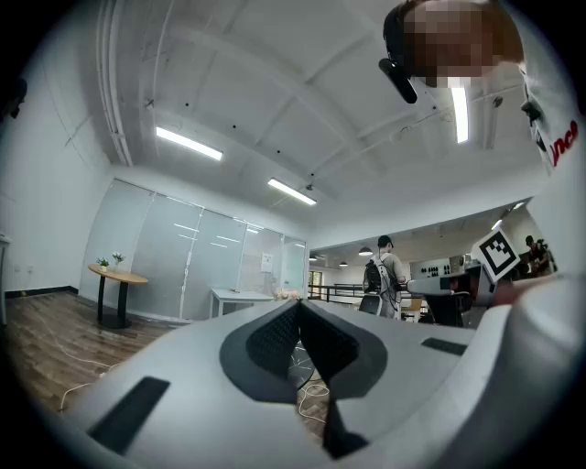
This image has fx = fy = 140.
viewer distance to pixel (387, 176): 303 centimeters
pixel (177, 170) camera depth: 242 centimeters
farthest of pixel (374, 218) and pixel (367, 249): pixel (367, 249)
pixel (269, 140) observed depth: 262 centimeters
